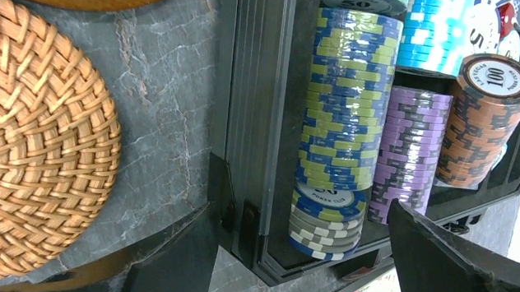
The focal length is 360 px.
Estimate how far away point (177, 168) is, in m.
0.161
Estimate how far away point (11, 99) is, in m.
0.111
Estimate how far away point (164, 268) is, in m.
0.092
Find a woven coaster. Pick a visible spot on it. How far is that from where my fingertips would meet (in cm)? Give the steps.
Where the fingertips would meet: pixel (303, 210), depth ≈ 15.0 cm
Woven coaster: pixel (39, 118), depth ≈ 11.8 cm
Forward = object depth - fingertip depth = 11.8 - 15.0 = -3.2 cm
Right of the fingertips ≈ -8.8 cm
Down from the fingertips ≈ -3.4 cm
Straight-line distance = √(forward² + right² + down²) = √((-3.2)² + (-8.8)² + (-3.4)²) = 10.0 cm
